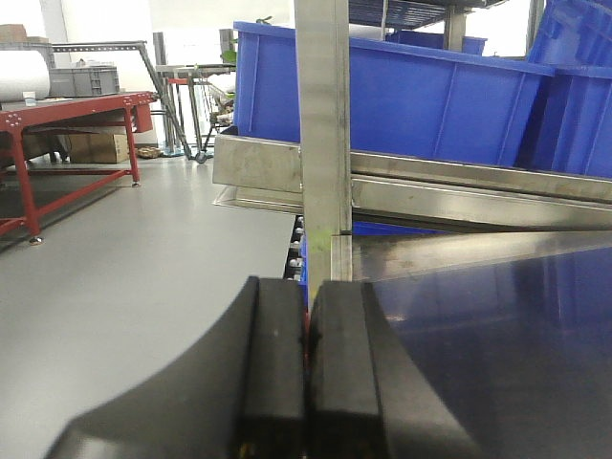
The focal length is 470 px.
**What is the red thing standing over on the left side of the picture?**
It is a red metal workbench or table with things on top of it.

**What's the camera's distance to pixel 501,232? Roughly is fine. Don't use digits.**
Fifty-eight centimetres

**Could you estimate how far the steel post at pixel 323,124 is from the camera? Roughly is fine. Don't use digits.**
Fifty-seven centimetres

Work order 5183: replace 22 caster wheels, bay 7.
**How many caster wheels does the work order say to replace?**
22 caster wheels

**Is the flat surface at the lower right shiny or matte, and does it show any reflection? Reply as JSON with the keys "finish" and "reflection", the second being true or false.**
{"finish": "shiny", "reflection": true}

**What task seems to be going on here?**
No clear task; the gripper isn't visibly holding anything

**From the camera, how far is pixel 300,421? Roughly is fine. Don't use digits.**
Seven centimetres

**Can you estimate how far pixel 300,421 is from the steel post at pixel 323,124? Roughly is fine. Don't use digits.**
Fifty-two centimetres

